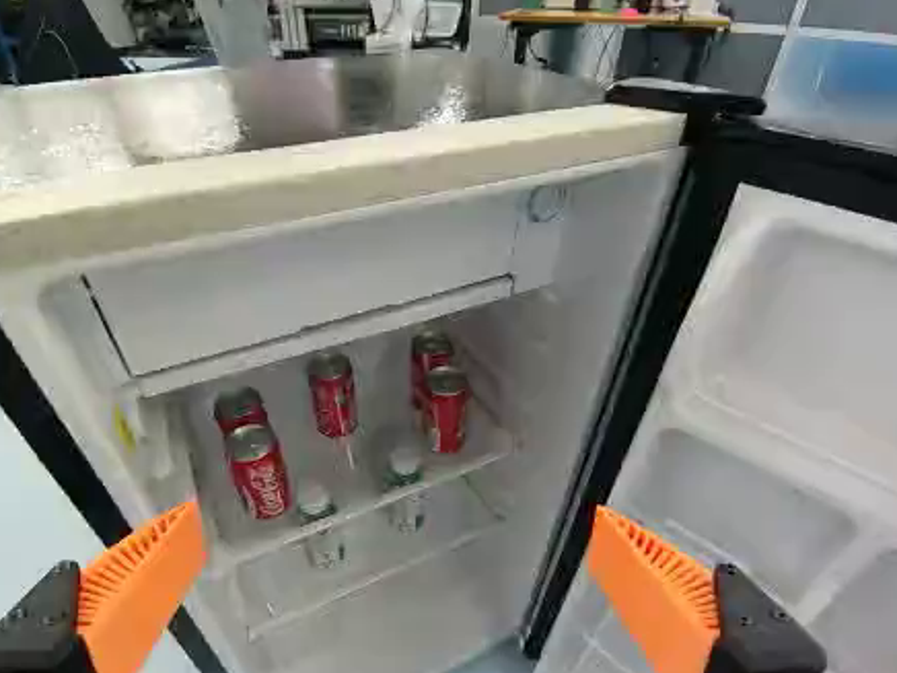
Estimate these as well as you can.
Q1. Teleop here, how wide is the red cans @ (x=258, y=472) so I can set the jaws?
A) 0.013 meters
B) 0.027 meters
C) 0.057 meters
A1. C

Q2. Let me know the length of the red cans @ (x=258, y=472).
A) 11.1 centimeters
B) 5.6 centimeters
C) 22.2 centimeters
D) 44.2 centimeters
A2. A

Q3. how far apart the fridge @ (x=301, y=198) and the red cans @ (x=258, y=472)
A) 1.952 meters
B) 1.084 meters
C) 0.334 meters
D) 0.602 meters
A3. C

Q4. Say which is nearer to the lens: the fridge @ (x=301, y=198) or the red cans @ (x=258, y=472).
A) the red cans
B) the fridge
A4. B

